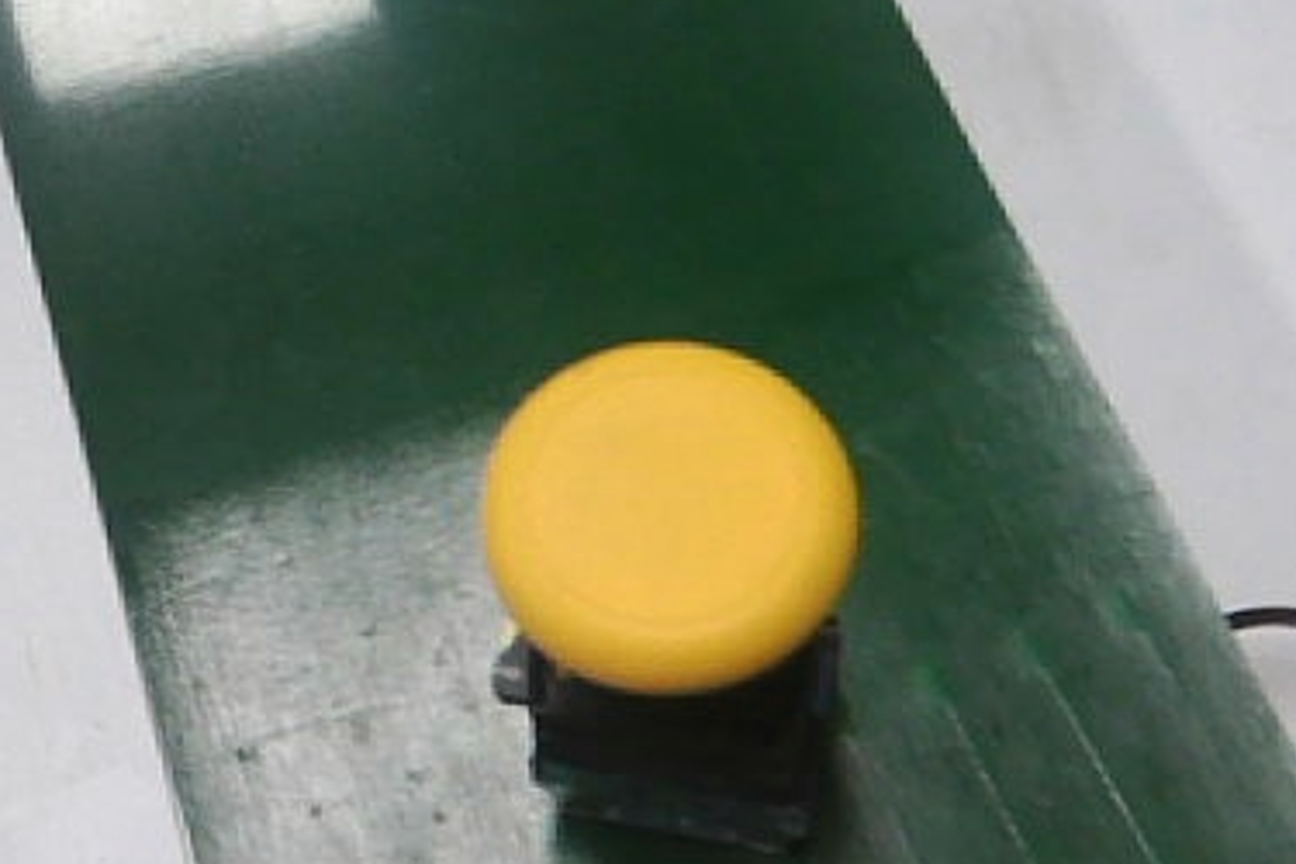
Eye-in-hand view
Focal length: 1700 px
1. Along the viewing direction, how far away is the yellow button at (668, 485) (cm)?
16.3
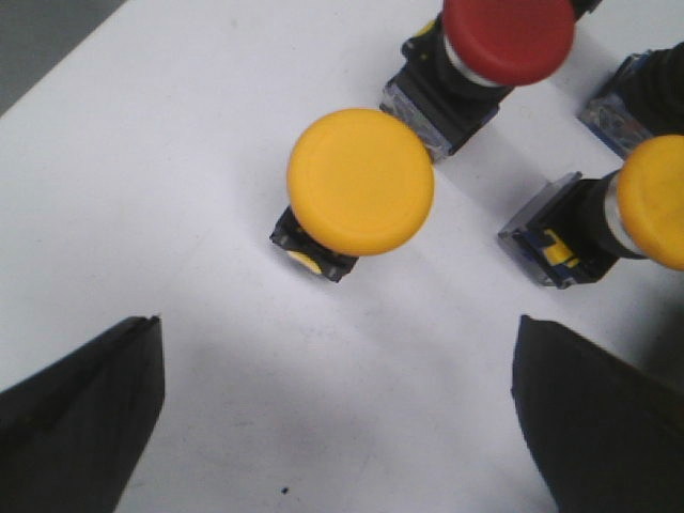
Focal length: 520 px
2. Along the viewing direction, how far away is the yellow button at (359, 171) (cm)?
13.1
